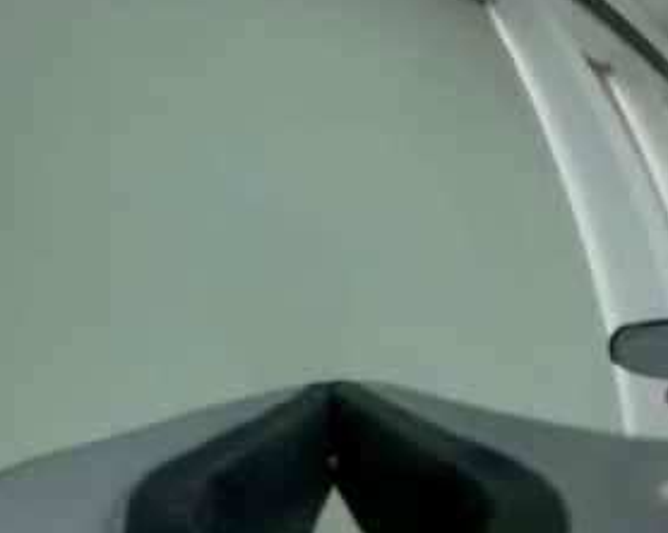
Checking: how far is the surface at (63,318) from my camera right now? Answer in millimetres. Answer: Around 415mm
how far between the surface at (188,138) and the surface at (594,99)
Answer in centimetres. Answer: Around 131.0cm
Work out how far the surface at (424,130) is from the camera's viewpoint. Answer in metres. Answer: Around 0.828m
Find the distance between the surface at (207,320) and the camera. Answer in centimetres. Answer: Around 50.2cm
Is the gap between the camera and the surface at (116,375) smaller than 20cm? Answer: No
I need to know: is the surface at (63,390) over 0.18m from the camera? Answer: Yes
